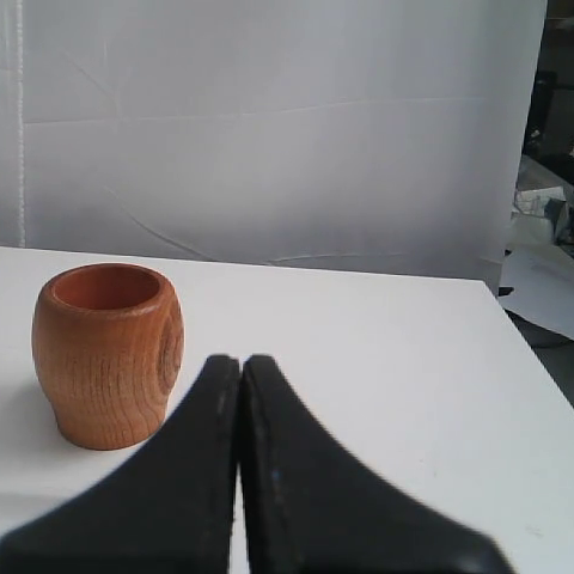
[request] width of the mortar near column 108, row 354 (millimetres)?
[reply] Somewhere near 105 millimeters.
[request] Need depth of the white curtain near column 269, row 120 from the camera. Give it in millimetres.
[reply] Close to 776 millimeters.
